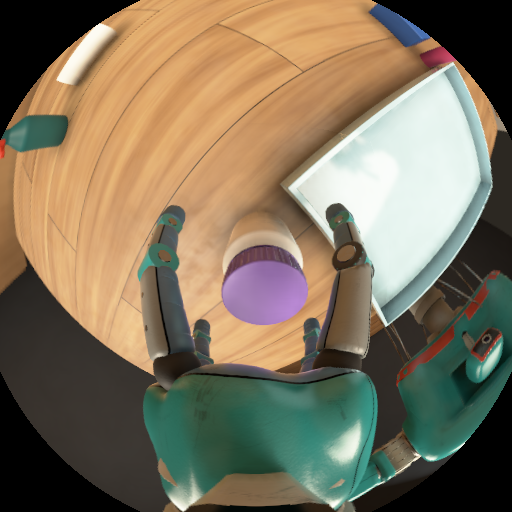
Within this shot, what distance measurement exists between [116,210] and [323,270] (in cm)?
29.9

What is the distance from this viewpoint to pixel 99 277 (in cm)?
22.6

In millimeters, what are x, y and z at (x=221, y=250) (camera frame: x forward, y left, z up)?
(202, 42, 7)

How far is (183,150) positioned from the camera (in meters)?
0.145

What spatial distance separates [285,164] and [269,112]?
2.39 inches

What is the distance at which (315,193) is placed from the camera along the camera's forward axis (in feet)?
0.539

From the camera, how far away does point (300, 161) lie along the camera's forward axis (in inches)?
6.06

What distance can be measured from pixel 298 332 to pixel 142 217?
1.018ft

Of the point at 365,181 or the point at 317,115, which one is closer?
the point at 317,115

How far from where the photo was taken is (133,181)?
0.512 feet

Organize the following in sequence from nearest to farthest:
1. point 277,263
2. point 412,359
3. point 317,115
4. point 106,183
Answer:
point 277,263, point 317,115, point 106,183, point 412,359

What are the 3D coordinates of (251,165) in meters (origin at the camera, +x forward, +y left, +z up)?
(0.157, 0.005, 0.093)

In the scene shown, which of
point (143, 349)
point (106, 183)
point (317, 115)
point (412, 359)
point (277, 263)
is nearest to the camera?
point (277, 263)

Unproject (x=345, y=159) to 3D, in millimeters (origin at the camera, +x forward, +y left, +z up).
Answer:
(144, -97, 104)

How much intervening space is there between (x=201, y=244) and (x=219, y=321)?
140 mm

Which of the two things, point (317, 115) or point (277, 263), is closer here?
point (277, 263)

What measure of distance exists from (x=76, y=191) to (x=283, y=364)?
551 millimetres

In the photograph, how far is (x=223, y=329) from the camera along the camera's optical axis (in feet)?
0.903

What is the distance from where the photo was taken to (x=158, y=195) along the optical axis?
0.167 meters

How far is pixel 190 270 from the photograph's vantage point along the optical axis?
0.709 ft

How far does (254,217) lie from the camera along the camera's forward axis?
158mm

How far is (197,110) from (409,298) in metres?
0.424

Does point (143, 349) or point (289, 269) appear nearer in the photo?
point (289, 269)
